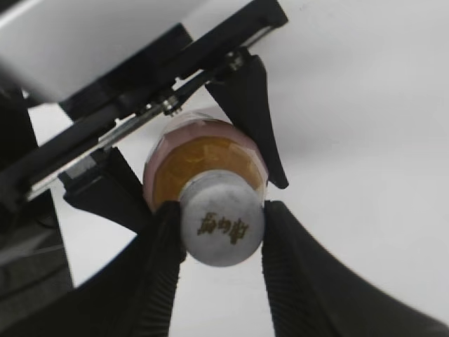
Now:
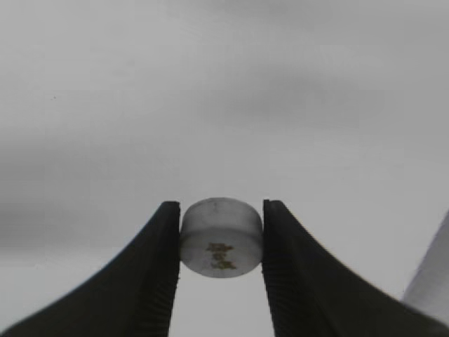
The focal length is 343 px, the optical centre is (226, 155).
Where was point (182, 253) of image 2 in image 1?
on the gripper
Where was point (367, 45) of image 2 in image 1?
[420, 235]
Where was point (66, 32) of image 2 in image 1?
[210, 297]
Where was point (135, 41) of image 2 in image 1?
[253, 287]
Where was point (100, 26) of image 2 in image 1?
[230, 286]
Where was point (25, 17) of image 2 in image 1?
[184, 296]
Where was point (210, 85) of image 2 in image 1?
hidden
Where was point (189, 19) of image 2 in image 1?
hidden
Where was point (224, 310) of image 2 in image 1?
out of view
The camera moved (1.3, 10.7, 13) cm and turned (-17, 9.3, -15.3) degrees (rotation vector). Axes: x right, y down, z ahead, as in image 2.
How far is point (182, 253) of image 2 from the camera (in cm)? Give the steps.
Same point in image 1: it moves with the camera, so can't triangulate
Estimated depth ≈ 11.3 cm
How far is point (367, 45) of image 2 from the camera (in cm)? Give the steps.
Same point in image 1: (420, 235)
Lens distortion: small
Corrected for the turn = (420, 235) rotated by (17, -9.3, 15.3) degrees = (335, 167)
Shift in y = 167 - 45 = 122 px
Pixels from centre = 167 - 155 = 12 px
Depth = (focal length × move down - pixels from centre × move ahead) / shift = (343 × 10.7 - 12 × 13) / 122 = (3670.1 - 156) / 122 = 3514.1 / 122 = 28.8 cm
